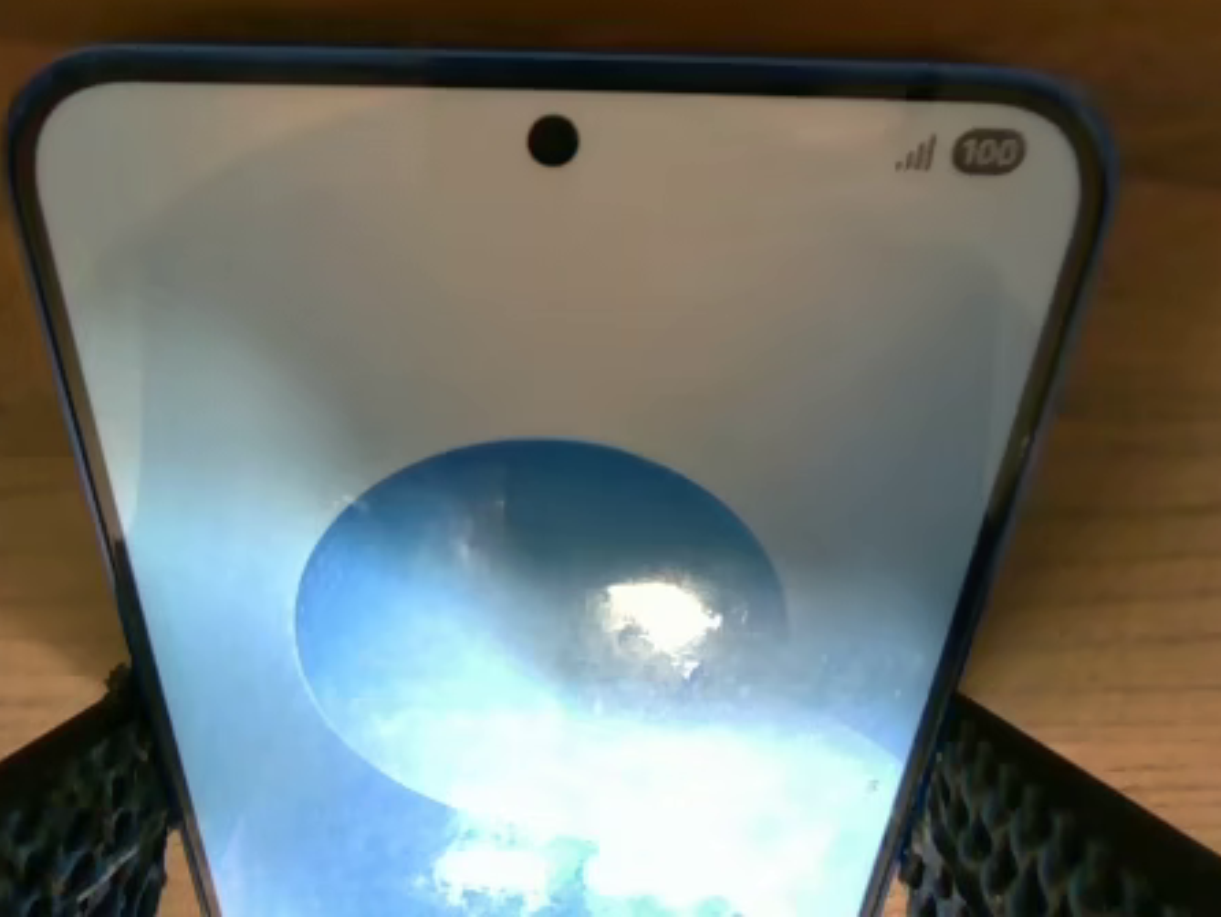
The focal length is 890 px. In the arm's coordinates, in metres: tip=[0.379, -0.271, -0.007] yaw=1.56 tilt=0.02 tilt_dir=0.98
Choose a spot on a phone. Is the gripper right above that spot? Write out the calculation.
Phone: pixel (554, 340)
Where the gripper would land: (531, 739)
Gap right in the picture ~ 0.001 m
Gap up in the picture ~ 0.048 m
Picture right, in the arm's axes = (cos(yaw), sin(yaw)) = (cos(1.56), sin(1.56)) = (0.011, 1.000)
Picture up, in the arm's axes = (-sin(yaw), cos(yaw)) = (-1.000, 0.011)
Move = gap right * picture right + gap up * picture up = 0.001 * (0.011, 1.000) + 0.048 * (-1.000, 0.011) = (-0.048, 0.002) m
New position = tip + move = (0.379, -0.271) + (-0.048, 0.002) = (0.331, -0.269) m
Distance to move = sqrt((-0.048)**2 + 0.002**2) = 0.048 m
Lined up (within 0.02 m)? 0.048 >= 0.02, so no
